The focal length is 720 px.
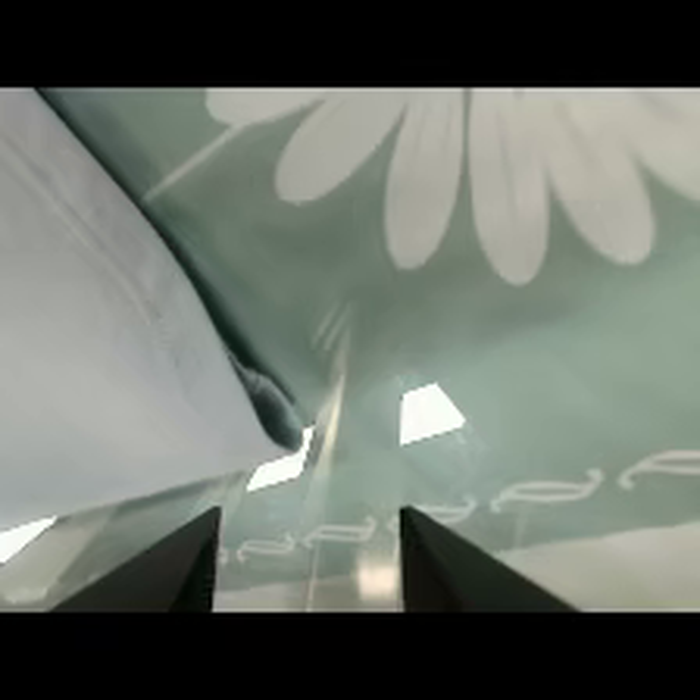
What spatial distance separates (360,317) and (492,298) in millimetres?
35

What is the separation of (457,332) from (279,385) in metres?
0.06

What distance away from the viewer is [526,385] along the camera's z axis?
0.18 m

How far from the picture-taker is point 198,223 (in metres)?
0.19

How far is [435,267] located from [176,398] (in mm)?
104

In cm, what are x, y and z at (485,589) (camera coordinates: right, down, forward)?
(3.6, 4.0, 14.2)

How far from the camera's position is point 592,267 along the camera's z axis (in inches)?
6.16

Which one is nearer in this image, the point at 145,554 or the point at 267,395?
the point at 145,554

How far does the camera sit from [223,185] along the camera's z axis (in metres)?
0.17

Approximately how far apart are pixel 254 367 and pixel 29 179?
0.264ft

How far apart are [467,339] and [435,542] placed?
0.05m

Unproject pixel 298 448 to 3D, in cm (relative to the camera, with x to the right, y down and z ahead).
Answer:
(-0.2, 1.9, 23.3)

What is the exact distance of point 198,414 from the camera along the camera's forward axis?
238 millimetres

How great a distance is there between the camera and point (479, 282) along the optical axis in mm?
169

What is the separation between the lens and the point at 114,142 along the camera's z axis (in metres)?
0.18

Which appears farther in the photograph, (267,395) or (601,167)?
(267,395)

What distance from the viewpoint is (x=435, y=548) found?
164mm

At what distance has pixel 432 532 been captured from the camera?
0.17 m

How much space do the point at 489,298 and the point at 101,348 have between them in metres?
0.13

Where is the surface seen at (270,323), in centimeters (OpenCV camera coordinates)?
(-0.9, -1.8, 20.1)
